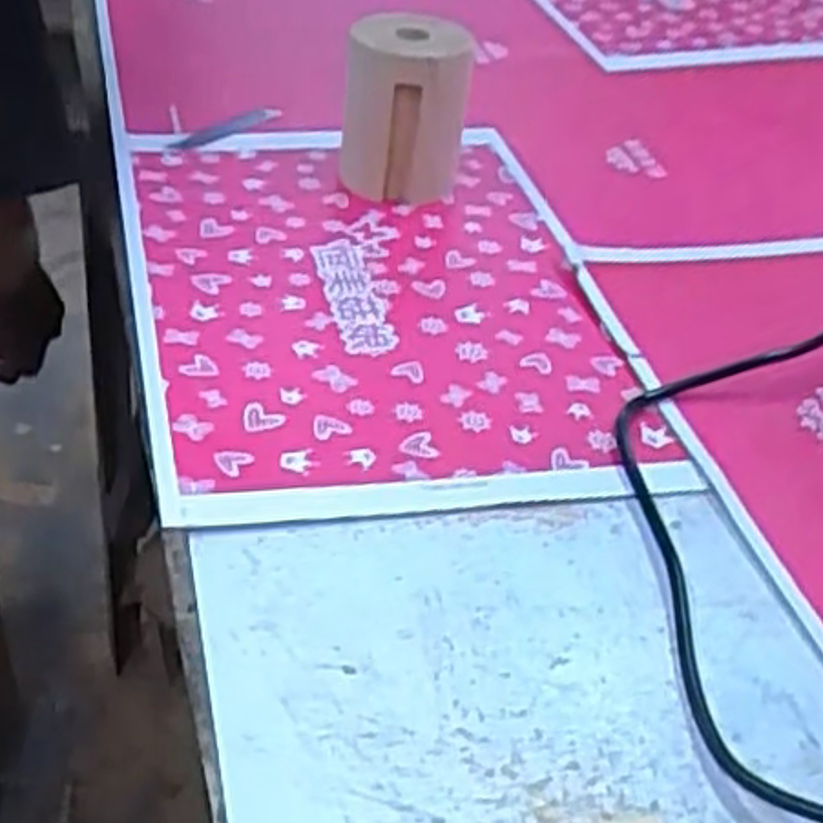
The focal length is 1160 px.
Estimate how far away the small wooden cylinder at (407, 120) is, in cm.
79.1
